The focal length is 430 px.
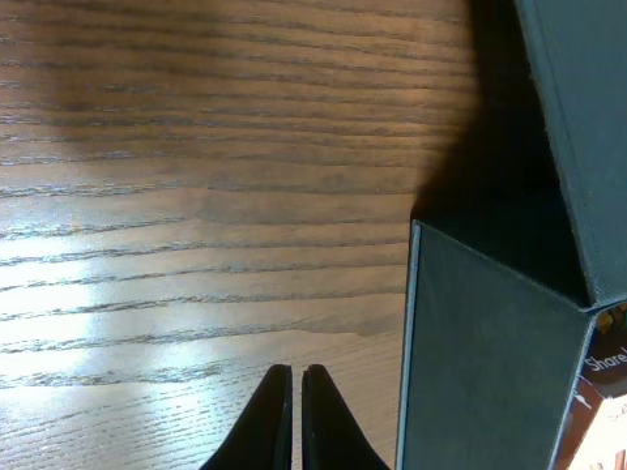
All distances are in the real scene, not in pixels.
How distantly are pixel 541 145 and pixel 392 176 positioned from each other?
8.3cm

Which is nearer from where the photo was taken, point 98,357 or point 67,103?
point 67,103

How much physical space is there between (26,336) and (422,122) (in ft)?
0.538

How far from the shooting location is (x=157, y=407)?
0.169 meters

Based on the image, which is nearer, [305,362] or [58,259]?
[58,259]

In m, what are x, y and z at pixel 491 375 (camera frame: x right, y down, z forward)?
(0.068, 0.054, 0.164)

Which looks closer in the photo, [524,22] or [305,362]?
[524,22]

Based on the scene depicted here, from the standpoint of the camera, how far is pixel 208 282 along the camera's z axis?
0.158m

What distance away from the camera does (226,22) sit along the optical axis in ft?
0.420

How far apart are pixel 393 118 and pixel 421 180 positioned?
0.032 m

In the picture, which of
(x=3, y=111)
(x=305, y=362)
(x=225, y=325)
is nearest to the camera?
(x=3, y=111)

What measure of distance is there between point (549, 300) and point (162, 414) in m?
0.150

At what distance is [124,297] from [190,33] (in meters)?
0.090

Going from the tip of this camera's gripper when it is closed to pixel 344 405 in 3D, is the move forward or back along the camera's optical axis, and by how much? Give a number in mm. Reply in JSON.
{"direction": "back", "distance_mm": 21}

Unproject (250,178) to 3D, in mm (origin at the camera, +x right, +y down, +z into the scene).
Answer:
(-23, -20, 150)

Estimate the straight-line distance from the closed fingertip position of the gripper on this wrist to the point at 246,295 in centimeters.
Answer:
7.6

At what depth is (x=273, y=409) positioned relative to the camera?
7.1cm

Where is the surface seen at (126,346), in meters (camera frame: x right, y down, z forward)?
(-0.070, 0.041, 0.153)

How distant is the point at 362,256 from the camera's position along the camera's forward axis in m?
0.184

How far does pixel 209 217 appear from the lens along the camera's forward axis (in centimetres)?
14.9

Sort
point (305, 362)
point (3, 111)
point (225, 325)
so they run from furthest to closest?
1. point (305, 362)
2. point (225, 325)
3. point (3, 111)

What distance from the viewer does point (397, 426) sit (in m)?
0.241

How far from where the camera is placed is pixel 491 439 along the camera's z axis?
172 millimetres

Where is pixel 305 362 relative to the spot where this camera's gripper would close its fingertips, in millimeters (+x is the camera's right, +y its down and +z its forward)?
(1, 24, 98)

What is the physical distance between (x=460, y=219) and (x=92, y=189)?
0.143 m

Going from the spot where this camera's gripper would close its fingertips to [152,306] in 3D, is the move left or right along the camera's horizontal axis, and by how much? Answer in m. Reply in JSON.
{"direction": "left", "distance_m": 0.054}

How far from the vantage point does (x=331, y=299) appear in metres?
0.186
